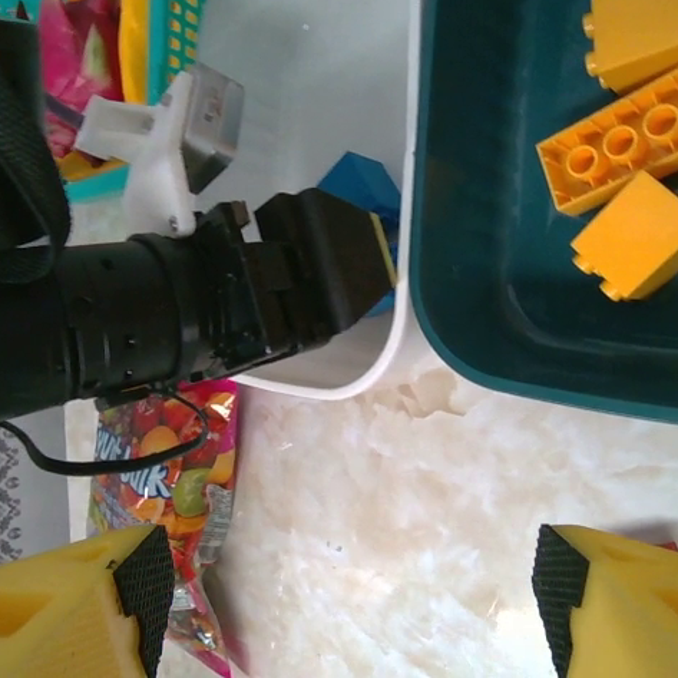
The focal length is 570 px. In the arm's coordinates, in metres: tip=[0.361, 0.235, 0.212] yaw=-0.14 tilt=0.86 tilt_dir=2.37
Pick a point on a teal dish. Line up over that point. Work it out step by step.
Teal dish: at (466, 349)
Going straight down, the gripper lands at: (670, 426)
Gap right in the image ≈ -0.063 m
Gap up in the image ≈ 0.034 m
Image right, in the arm's axes = (cos(yaw), sin(yaw)) = (cos(-0.14), sin(-0.14)) = (0.990, -0.140)
Image up, in the arm's axes = (-sin(yaw), cos(yaw)) = (0.140, 0.990)
Move = gap right × image right + gap up × image up = -0.063 × (0.990, -0.140) + 0.034 × (0.140, 0.990) = (-0.058, 0.042) m
Goal = tip + move = (0.361, 0.235) + (-0.058, 0.042) = (0.303, 0.277) m
Length of the move = √((-0.058)² + 0.042²) = 0.072 m
Lined up already (within 0.02 m)? 0.072 ≥ 0.02, so no
